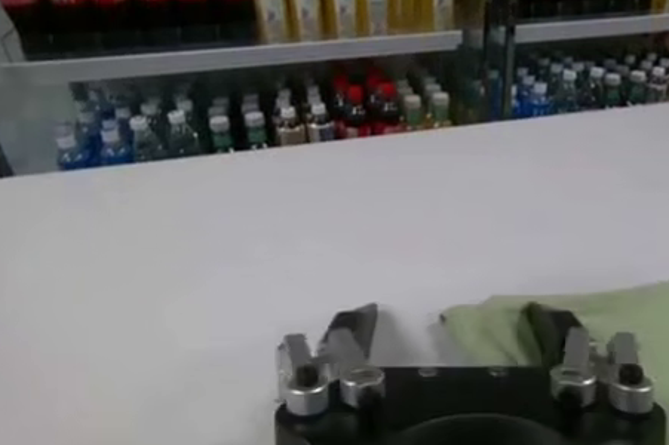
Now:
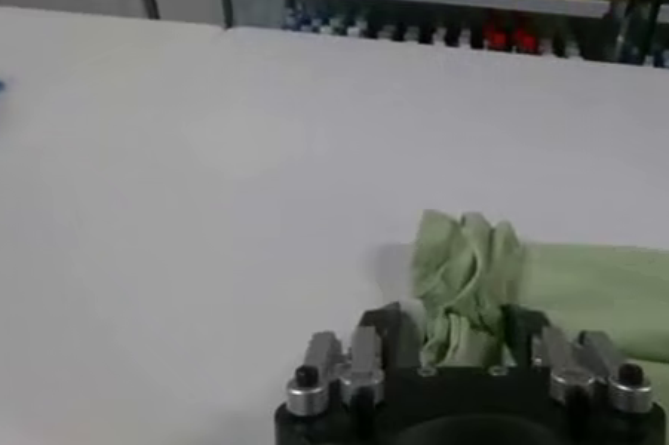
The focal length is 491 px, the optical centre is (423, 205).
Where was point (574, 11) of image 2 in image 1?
[427, 46]
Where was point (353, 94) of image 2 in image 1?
[242, 278]
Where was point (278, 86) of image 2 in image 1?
[93, 304]
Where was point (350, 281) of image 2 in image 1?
out of view
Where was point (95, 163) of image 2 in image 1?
out of view
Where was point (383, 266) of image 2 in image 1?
out of view
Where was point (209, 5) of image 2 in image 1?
out of view
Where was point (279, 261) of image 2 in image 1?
out of view
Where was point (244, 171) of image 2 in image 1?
out of view
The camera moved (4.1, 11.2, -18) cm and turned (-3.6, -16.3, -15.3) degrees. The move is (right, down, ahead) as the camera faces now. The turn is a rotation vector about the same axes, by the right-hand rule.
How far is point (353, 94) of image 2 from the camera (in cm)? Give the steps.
Match in image 1: (242, 278)
Lens distortion: small
Corrected for the turn = (242, 278) rotated by (3.6, 16.3, 15.3) degrees = (380, 214)
Parallax in y = 214 - 94 = 120 px
Pixels from centre = 214 - 205 = 9 px
Depth = (focal length × move down - pixels from centre × move ahead) / parallax = (491 × 11.2 - 9 × (-18)) / 120 = (5499.2 - (-162)) / 120 = 5661.2 / 120 = 47.2 cm
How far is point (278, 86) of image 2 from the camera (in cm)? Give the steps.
Match in image 1: (93, 304)
Lens distortion: small
Corrected for the turn = (93, 304) rotated by (3.6, 16.3, 15.3) degrees = (259, 201)
Parallax in y = 201 - 86 = 115 px
Pixels from centre = 201 - 205 = -4 px
Depth = (focal length × move down - pixels from centre × move ahead) / parallax = (491 × 11.2 - (-4) × (-18)) / 115 = (5499.2 - 72) / 115 = 5427.2 / 115 = 47.2 cm
